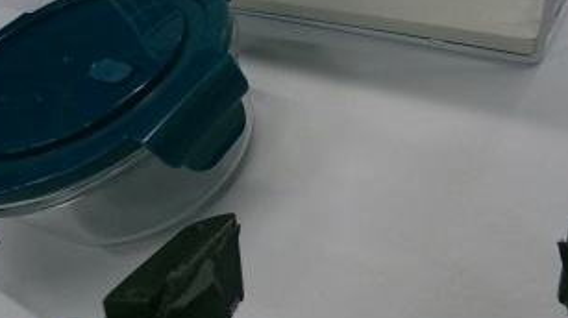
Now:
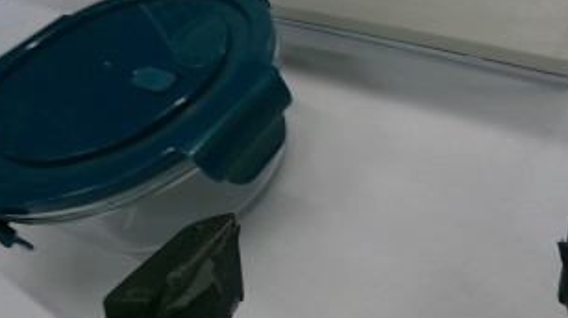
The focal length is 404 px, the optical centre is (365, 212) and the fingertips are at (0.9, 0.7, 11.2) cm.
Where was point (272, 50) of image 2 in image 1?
[228, 38]
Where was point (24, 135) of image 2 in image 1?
out of view
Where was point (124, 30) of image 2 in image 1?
[81, 24]
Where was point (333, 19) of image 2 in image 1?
[299, 9]
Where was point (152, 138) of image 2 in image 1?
[110, 127]
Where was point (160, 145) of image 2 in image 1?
[116, 133]
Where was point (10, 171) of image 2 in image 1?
out of view
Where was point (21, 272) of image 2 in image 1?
out of view
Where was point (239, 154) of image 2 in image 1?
[195, 140]
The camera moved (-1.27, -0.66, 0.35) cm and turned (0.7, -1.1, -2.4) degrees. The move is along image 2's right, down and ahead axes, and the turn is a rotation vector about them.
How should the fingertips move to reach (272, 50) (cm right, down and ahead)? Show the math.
Match in image 1: (228, 38)
Lens distortion: small
Corrected for the turn = (228, 38) rotated by (-0.7, 1.1, 2.4) degrees = (244, 40)
Disparity in x = 244 - 272 = -28 px
Pixels from centre = 244 - 365 = -121 px
Depth = (focal length * move right - pixels from centre * move ahead) / disparity = (404 * (-1.27) - (-121) * 0.35) / (-28) = (-513.08 - (-42.35)) / (-28) = -470.73 / (-28) = 16.8 cm
Right of the camera = (x - centre x) * depth / focal length = (272 - 365) * 16.8 / 404 = -3.9 cm
Down from the camera = (y - centre y) * depth / focal length = (50 - 212) * 16.8 / 404 = -6.7 cm
Offset = (right, down, depth) - fingertips = (-3.9, -6.7, 16.8) - (0.9, 0.7, 11.2) = (-4.8, -7.4, 5.6) cm
Is that point where the fingertips would close? no
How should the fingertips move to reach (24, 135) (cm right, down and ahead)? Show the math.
Match in image 1: out of view, so can't triangulate
Depth by eye ~ 15.9 cm
Right of the camera ~ -13.6 cm
Down from the camera ~ -3.0 cm
Offset = (right, down, depth) - fingertips = (-13.6, -3.0, 15.9) - (0.9, 0.7, 11.2) = (-14.5, -3.7, 4.7) cm
Is that point where the fingertips would close? no
